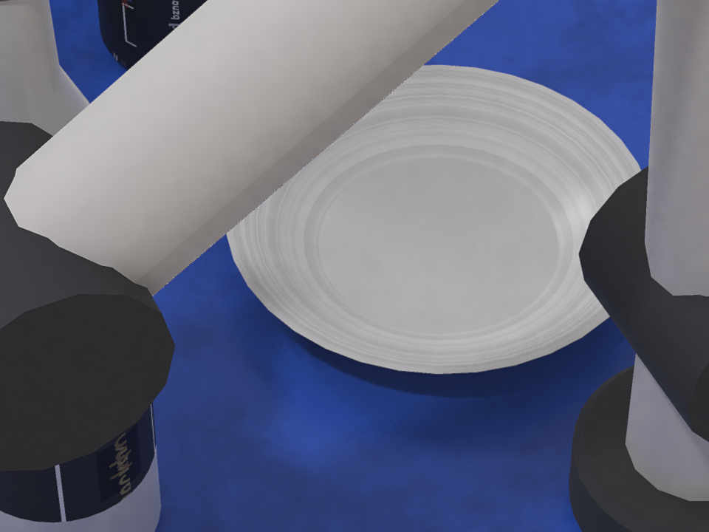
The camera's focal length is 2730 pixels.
How far is the plate at (441,227) from me, looking through this camera (centimeters)? Round it. Say it as you would aloud.
one hundred twenty centimetres
Can you tell me which is farther away, the point at (132,141) or the point at (15,496)?
the point at (15,496)
Work out how far the point at (492,186) is from the camera's viewpoint. Answer in centimeters. Round it. Say it as you would aloud.
one hundred twenty-two centimetres
